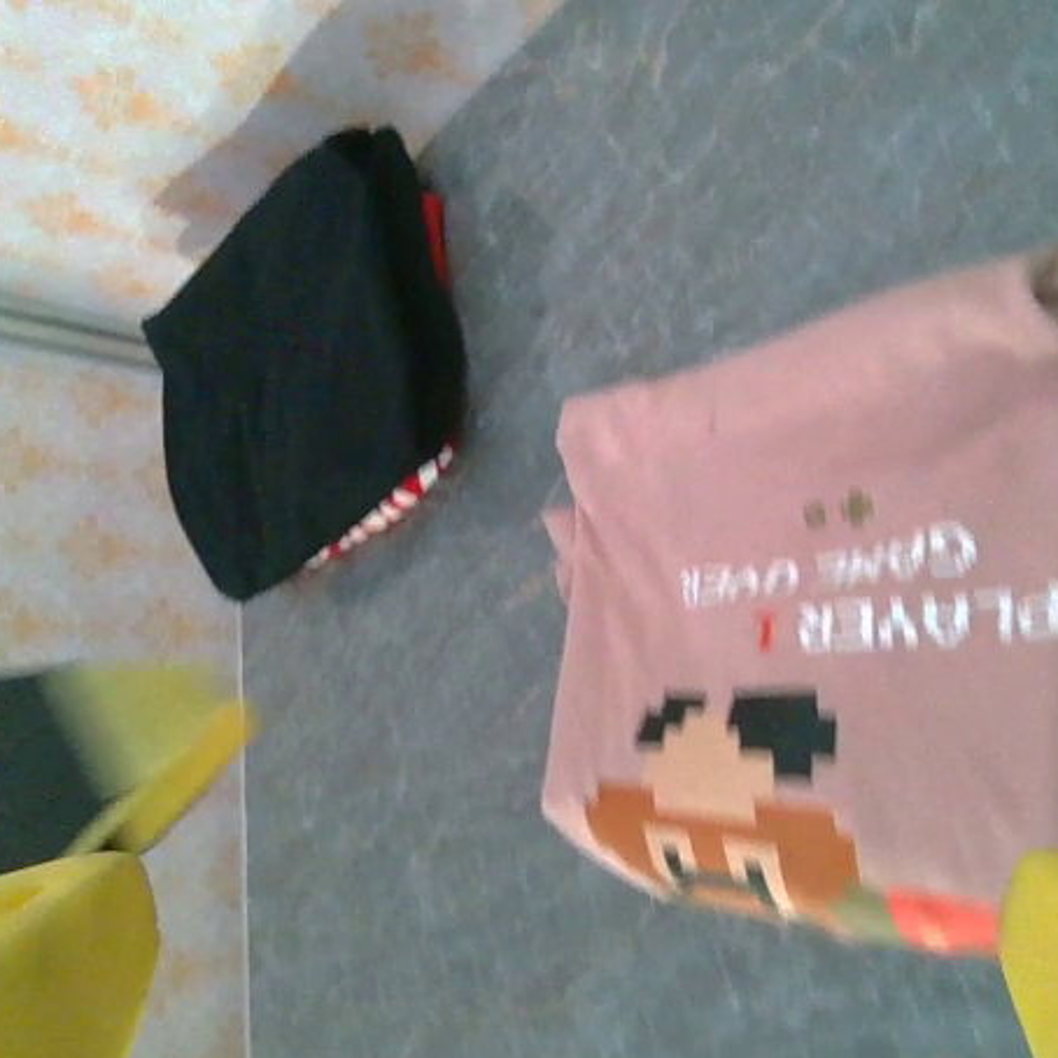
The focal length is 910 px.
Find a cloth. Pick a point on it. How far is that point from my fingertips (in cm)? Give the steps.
Where the fingertips would meet: at (577, 894), depth ≈ 9.3 cm
Cloth: at (893, 646), depth ≈ 26.7 cm
Ahead = object depth - fingertip depth = 26.7 - 9.3 = 17.4 cm
Right of the fingertips ≈ 9.4 cm
Down from the fingertips ≈ -0.7 cm
Straight-line distance = √(ahead² + right² + down²) = √(17.4² + 9.4² + (-0.7)²) = 19.8 cm
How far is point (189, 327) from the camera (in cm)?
60.6
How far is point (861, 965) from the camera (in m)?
0.31
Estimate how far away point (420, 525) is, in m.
0.55
